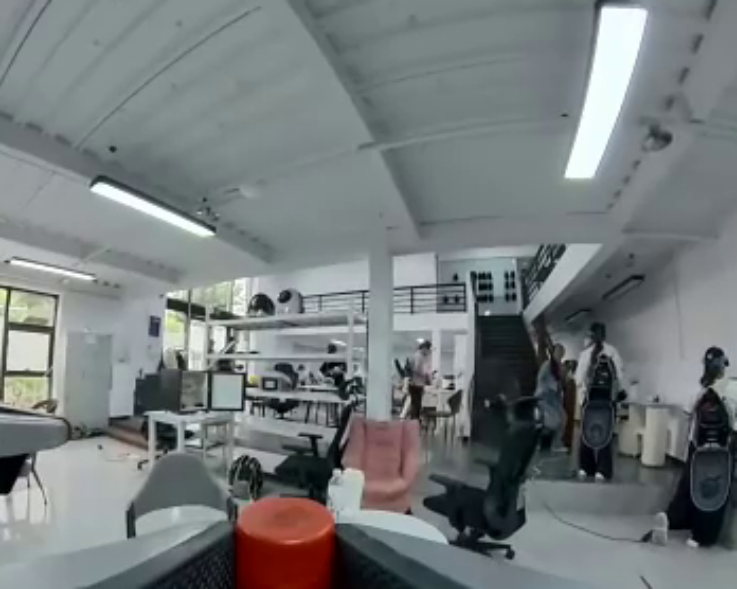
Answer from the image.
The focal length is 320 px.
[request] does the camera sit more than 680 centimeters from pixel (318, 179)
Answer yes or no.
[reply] No.
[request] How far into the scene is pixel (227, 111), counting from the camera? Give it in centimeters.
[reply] 196.0 centimeters from the camera.
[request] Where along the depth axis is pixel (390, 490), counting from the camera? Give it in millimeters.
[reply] It's about 2184 millimeters away.
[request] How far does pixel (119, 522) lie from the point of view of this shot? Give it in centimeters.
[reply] Its depth is about 163.2 centimeters.
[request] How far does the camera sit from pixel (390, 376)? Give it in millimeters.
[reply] I'd say 3449 millimeters.
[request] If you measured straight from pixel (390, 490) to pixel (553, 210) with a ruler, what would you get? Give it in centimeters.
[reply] That's roughly 303.8 centimeters.
